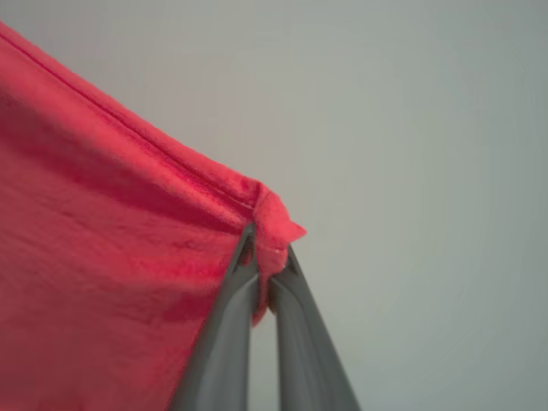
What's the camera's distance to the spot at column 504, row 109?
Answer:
About 22.5 cm.
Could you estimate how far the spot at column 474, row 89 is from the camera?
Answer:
About 22.4 cm.
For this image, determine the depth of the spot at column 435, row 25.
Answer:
About 22.9 cm.
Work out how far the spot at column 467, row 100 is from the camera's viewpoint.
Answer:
About 22.7 cm.
